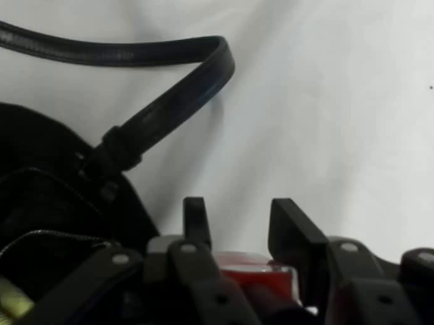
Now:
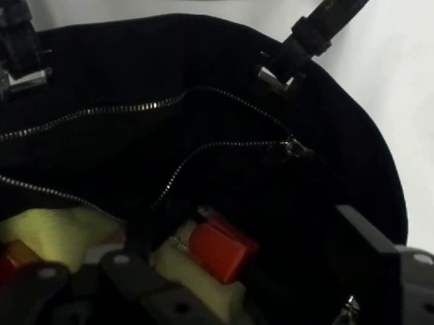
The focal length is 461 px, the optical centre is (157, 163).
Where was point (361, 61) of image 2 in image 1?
[238, 149]
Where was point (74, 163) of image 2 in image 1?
out of view
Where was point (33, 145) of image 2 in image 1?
out of view
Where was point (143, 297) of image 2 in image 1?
on the gripper
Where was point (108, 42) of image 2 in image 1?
out of view
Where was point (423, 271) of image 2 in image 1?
on the gripper
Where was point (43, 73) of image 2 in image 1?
out of view
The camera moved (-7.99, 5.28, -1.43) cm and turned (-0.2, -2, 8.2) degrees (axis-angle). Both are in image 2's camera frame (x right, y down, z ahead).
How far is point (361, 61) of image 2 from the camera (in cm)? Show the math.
In image 1: (238, 149)
Lens distortion: small
With the camera's turn undone = (238, 149) rotated by (0.2, 2, -8.2) degrees = (252, 135)
Shift in x = 252 - 361 = -109 px
Pixels from centre = 252 - 157 = 95 px
Depth = (focal length * move right - pixels from centre * move ahead) / shift = (461 * (-7.99) - 95 * (-1.43)) / (-109) = (-3683.39 - (-135.85)) / (-109) = -3547.54 / (-109) = 32.5 cm
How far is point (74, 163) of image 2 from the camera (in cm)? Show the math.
In image 1: out of view, so can't triangulate
Depth ~ 23.8 cm
